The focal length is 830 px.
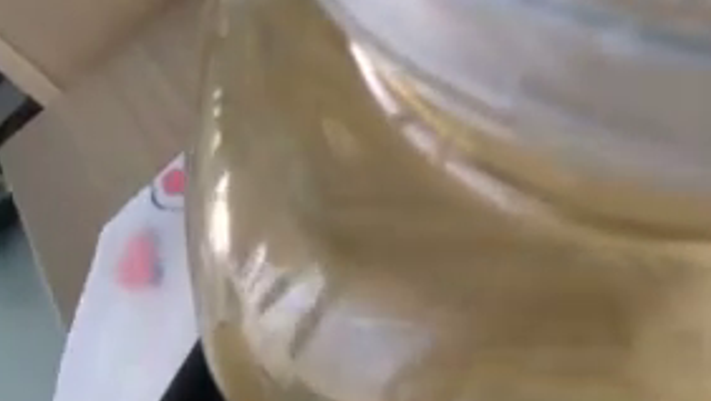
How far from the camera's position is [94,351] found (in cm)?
34.9

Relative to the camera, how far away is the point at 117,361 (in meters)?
0.354

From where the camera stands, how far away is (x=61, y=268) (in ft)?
1.768

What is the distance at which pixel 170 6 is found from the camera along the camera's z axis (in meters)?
0.672

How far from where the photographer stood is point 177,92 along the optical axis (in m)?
0.593

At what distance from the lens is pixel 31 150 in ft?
2.100

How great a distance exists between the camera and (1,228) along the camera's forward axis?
181.6 cm

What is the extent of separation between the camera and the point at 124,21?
668 mm
